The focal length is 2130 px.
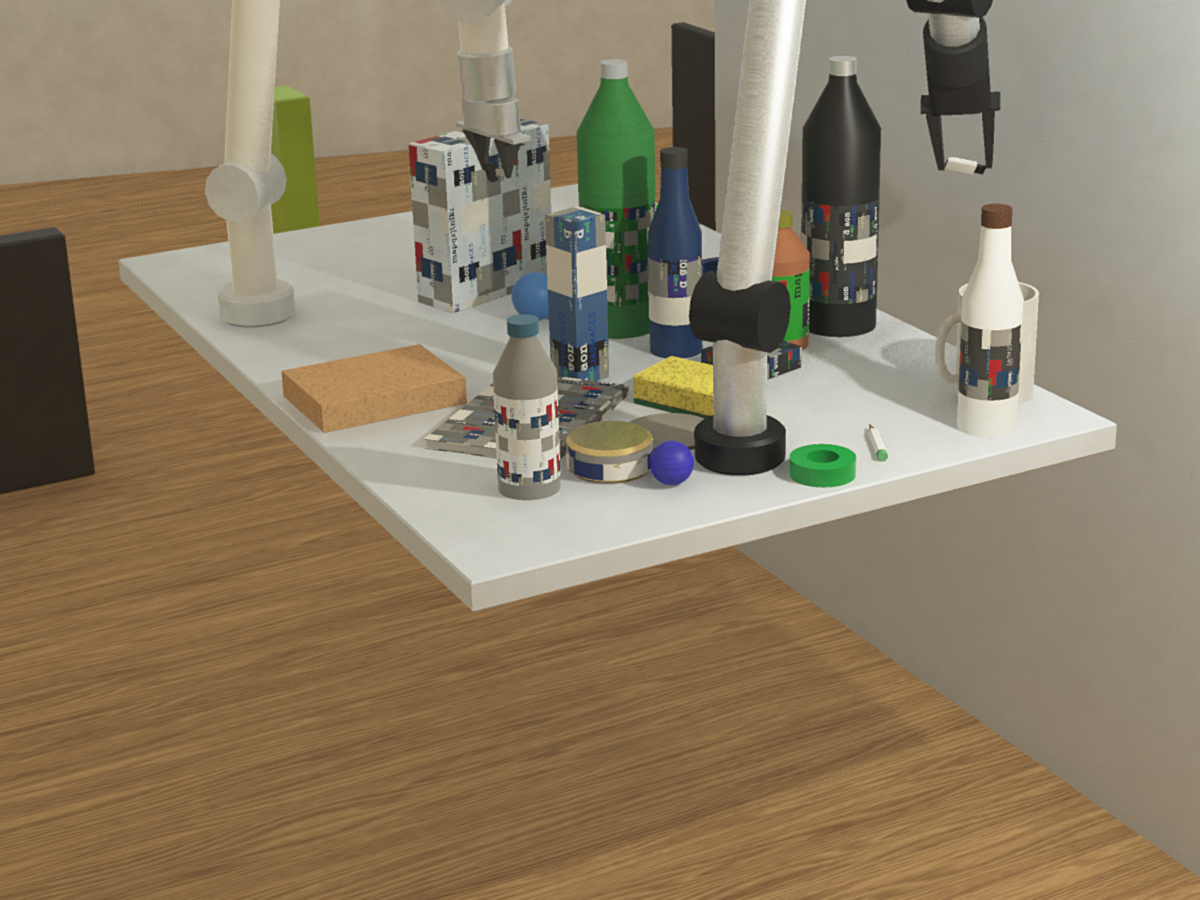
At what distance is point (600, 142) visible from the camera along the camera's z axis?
2.365 metres

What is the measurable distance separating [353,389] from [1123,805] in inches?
42.98

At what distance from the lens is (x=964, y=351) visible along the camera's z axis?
213.2cm

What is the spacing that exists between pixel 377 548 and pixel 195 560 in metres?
0.287

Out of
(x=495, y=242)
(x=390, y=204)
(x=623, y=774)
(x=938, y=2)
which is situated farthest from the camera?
(x=390, y=204)

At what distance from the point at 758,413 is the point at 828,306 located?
389 millimetres

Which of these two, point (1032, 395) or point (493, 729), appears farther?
point (493, 729)

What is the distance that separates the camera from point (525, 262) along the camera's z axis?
8.577 feet

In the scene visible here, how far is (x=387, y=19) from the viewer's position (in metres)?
5.591

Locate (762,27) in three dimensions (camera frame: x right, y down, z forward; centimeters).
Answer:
(15.1, -39.3, 198.2)

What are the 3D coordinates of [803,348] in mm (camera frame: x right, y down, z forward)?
(229, -114, 2400)

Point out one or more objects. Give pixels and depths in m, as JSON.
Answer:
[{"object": "bottle", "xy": [620, 193], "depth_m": 2.384}]

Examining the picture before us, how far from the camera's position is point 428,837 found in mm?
2621

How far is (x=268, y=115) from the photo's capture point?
244.7cm

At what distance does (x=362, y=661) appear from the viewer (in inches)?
120.04

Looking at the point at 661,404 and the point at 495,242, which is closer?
the point at 661,404

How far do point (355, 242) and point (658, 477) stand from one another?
92.4 centimetres

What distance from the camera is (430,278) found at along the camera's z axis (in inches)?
100.76
